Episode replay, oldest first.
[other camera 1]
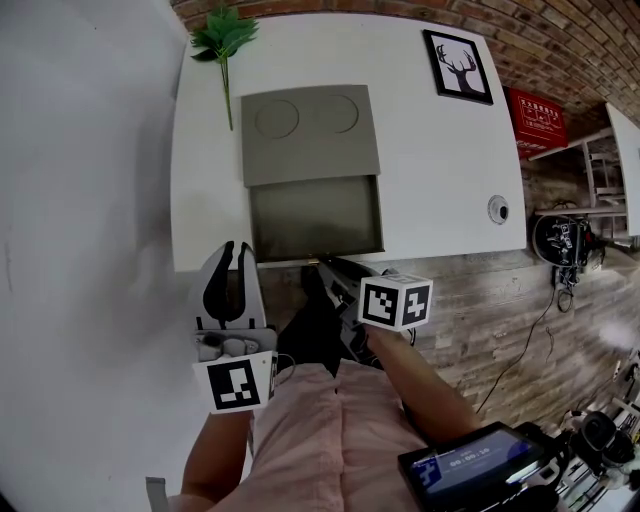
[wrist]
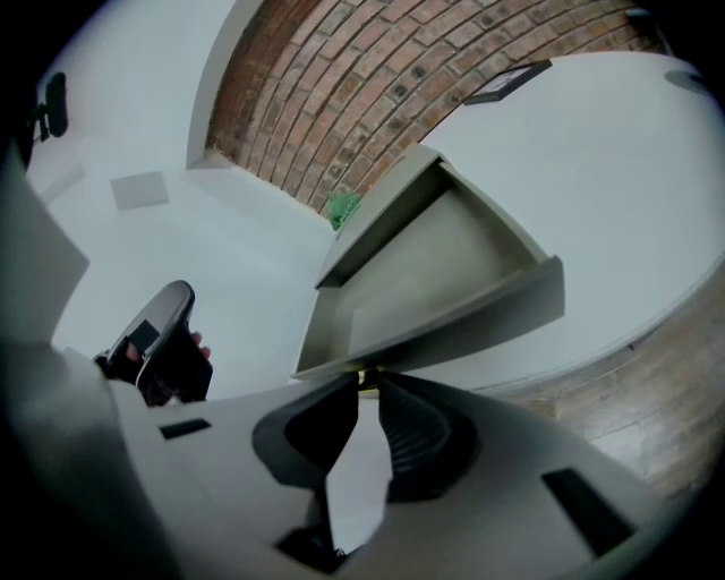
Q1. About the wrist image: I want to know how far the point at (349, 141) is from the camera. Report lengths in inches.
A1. The camera is 17.1 in from the point at (349, 141).

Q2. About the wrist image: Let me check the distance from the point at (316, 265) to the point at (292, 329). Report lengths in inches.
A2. Around 9.1 in, point to point.

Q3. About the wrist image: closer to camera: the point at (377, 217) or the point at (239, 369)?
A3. the point at (377, 217)

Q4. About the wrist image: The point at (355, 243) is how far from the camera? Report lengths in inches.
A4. Estimated at 7.6 in.

